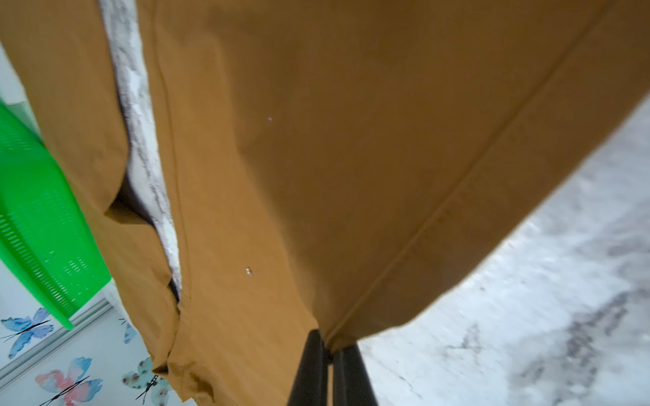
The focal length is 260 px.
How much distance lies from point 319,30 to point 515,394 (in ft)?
0.570

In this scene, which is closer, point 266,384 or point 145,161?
point 145,161

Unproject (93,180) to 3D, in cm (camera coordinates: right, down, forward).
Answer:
(-24.0, -2.2, 26.2)

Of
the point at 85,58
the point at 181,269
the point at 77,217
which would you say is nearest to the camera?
the point at 85,58

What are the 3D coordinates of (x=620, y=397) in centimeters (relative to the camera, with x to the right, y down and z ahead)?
(11.4, 7.0, 10.0)

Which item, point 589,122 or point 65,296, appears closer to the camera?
point 589,122

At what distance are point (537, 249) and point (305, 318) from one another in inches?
5.54

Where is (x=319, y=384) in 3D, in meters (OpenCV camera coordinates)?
(-0.001, 0.045, 0.068)

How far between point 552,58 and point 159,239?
34.8 centimetres

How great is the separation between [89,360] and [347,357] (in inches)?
41.24

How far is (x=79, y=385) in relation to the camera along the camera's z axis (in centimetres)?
71.3

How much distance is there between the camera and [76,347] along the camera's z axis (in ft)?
2.477

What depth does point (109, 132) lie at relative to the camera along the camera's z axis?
21.5 cm

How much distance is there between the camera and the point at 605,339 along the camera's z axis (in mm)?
92

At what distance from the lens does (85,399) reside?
0.701m

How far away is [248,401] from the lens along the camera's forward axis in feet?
1.199

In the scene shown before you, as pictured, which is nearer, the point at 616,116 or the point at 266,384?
the point at 616,116

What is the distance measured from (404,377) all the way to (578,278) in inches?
4.51

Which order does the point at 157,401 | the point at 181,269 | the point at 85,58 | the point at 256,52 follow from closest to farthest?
the point at 256,52, the point at 85,58, the point at 181,269, the point at 157,401

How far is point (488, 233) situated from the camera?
9.2cm

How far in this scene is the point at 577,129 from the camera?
0.223 ft

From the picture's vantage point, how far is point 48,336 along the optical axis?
0.720 meters

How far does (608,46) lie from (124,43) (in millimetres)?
220
